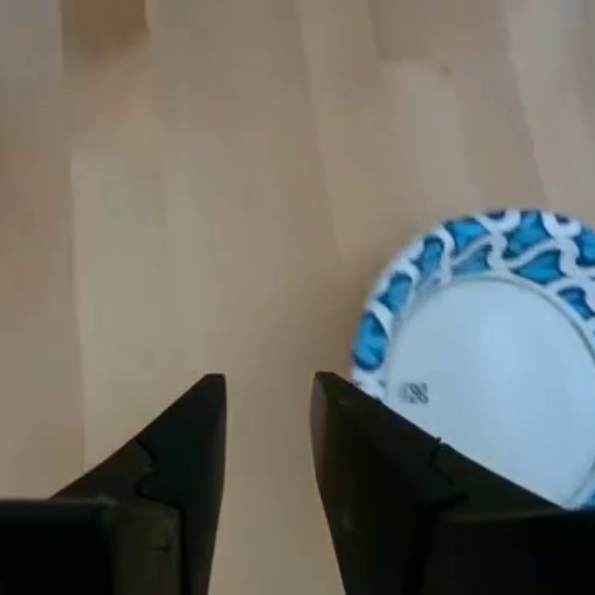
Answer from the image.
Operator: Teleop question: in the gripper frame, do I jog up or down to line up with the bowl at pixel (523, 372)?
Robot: Down.
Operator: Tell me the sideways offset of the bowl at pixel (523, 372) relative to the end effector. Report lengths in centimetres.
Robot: Right 15.5 cm.
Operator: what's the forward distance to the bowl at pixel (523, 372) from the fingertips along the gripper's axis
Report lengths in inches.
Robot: Approximately 6.6 in.
